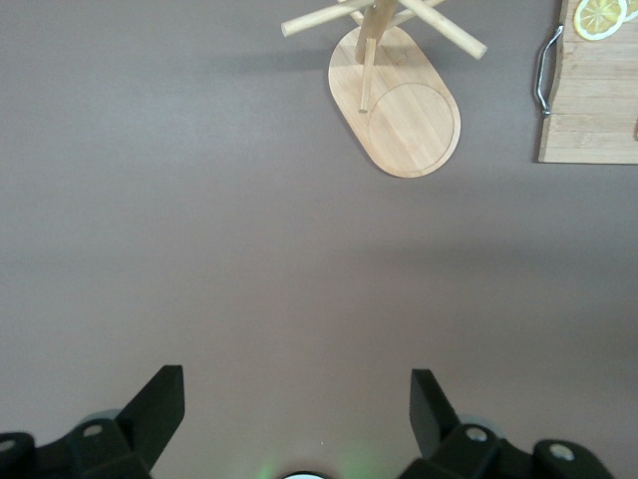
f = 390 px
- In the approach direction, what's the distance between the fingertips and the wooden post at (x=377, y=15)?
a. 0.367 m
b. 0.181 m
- b. 0.181 m
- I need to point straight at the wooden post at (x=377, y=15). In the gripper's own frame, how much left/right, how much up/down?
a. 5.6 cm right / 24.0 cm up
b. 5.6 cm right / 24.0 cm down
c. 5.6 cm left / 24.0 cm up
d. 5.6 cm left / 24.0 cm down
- a. 5.6 cm right / 24.0 cm up
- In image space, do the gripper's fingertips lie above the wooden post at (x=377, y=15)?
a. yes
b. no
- b. no
